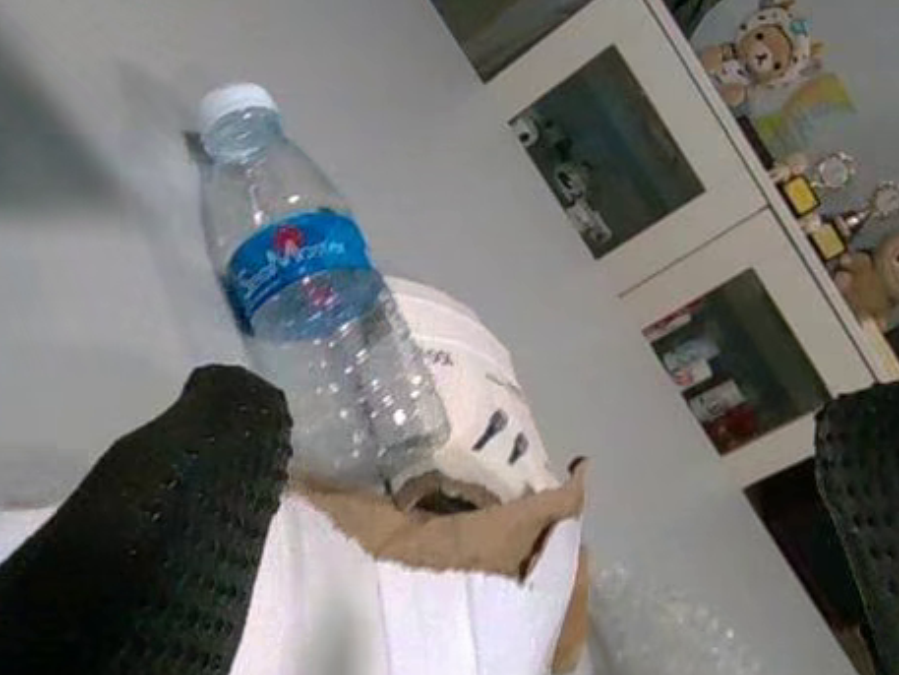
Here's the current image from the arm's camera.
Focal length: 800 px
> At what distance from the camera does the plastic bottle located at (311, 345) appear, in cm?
26.7 cm.
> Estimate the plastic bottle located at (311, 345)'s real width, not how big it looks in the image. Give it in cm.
5.2 cm.
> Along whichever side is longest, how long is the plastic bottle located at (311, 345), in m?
0.159 m.
